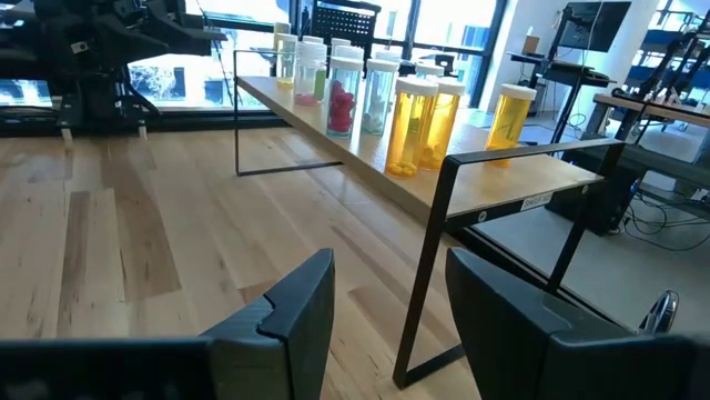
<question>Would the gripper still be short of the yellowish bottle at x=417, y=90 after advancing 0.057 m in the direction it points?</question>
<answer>yes</answer>
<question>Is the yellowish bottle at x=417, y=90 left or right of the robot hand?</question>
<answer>right</answer>
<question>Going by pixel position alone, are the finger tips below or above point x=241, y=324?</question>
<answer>above</answer>
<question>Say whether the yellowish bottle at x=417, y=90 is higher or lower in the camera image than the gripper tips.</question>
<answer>higher</answer>
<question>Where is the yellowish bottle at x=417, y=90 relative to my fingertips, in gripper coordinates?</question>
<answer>0.024 m to the right; 0.041 m up; 0.139 m forward</answer>
